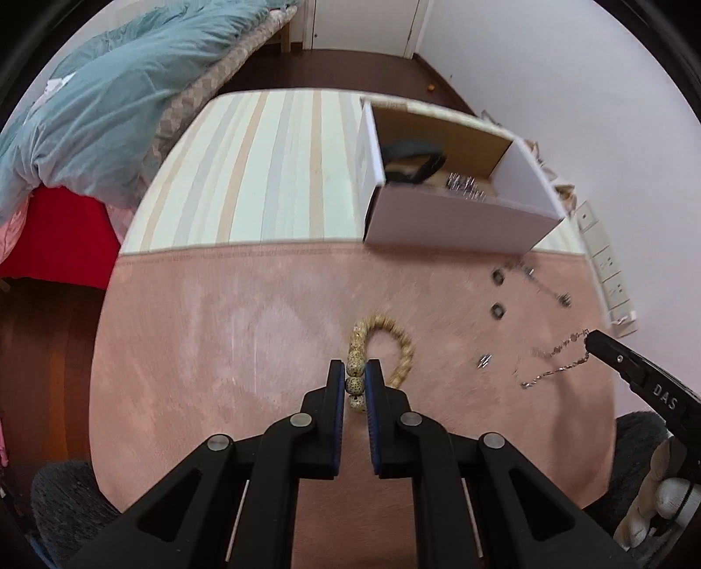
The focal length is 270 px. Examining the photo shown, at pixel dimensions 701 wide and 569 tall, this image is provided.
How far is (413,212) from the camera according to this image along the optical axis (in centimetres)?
18.4

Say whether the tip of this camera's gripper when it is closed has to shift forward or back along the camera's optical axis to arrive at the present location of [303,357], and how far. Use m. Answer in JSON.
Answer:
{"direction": "forward", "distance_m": 0.052}

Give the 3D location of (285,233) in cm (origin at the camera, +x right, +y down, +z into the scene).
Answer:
(-5.7, -5.4, 21.9)

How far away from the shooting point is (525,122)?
0.775 metres

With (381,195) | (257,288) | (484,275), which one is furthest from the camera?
(484,275)

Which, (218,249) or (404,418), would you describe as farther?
(218,249)

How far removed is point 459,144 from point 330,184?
0.494ft

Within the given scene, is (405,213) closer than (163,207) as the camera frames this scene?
Yes

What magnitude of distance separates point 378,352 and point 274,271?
101 mm

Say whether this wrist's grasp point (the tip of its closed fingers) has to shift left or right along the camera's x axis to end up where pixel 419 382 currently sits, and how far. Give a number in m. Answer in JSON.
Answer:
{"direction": "right", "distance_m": 0.049}

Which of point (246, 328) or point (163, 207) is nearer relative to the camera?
point (246, 328)

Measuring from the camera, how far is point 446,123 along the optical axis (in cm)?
22.1

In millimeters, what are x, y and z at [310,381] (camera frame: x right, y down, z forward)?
(-29, 58, 176)

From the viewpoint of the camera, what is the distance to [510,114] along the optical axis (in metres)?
0.846

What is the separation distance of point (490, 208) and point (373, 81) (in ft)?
5.418

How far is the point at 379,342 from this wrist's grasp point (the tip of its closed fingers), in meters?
0.066

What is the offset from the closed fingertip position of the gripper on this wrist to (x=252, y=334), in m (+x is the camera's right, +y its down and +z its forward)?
(-0.072, -0.008, 0.053)

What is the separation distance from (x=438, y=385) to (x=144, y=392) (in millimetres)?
226

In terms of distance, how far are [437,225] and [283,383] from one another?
0.539 ft

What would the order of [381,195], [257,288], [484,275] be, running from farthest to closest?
[484,275], [257,288], [381,195]

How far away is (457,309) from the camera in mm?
212

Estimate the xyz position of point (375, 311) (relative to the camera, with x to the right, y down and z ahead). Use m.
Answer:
(0.017, 0.011, 0.202)

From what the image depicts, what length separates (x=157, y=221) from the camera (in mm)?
208

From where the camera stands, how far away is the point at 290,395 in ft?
0.560

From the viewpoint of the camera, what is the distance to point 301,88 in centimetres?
112.3

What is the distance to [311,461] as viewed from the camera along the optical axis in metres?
0.062

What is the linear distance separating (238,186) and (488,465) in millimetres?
281
